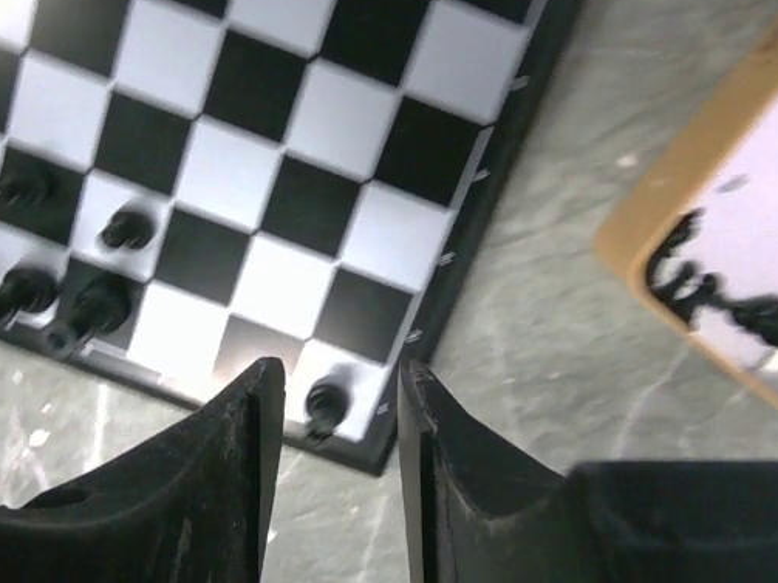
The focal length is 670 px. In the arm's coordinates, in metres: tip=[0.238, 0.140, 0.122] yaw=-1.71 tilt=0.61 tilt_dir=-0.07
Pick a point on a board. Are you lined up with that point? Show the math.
Board: at (260, 88)
Spot straight below the gripper: (367, 276)
Error right in the image ≈ -0.037 m
Error up in the image ≈ 0.067 m
Image right, in the arm's axes = (cos(yaw), sin(yaw)) = (cos(-1.71), sin(-1.71)) = (-0.139, -0.990)
Image up, in the arm's axes = (-sin(yaw), cos(yaw)) = (0.990, -0.139)
Move = error right × image right + error up × image up = -0.037 × (-0.139, -0.990) + 0.067 × (0.990, -0.139) = (0.071, 0.027) m
Target = tip + move = (0.238, 0.140) + (0.071, 0.027) = (0.309, 0.167) m
Length of the move = √(0.071² + 0.027²) = 0.076 m
Lined up (within 0.02 m)? 0.076 ≥ 0.02, so no
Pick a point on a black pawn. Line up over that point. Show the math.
Black pawn: at (28, 289)
Spot straight below the gripper: (367, 276)
Error right in the image ≈ -0.124 m
Error up in the image ≈ -0.003 m
Image right, in the arm's axes = (cos(yaw), sin(yaw)) = (cos(-1.71), sin(-1.71)) = (-0.139, -0.990)
Image up, in the arm's axes = (-sin(yaw), cos(yaw)) = (0.990, -0.139)
Move = error right × image right + error up × image up = -0.124 × (-0.139, -0.990) + (-0.003) × (0.990, -0.139) = (0.014, 0.123) m
Target = tip + move = (0.238, 0.140) + (0.014, 0.123) = (0.252, 0.263) m
Length of the move = √(0.014² + 0.123²) = 0.124 m
Already lined up (within 0.02 m)? 0.124 ≥ 0.02, so no
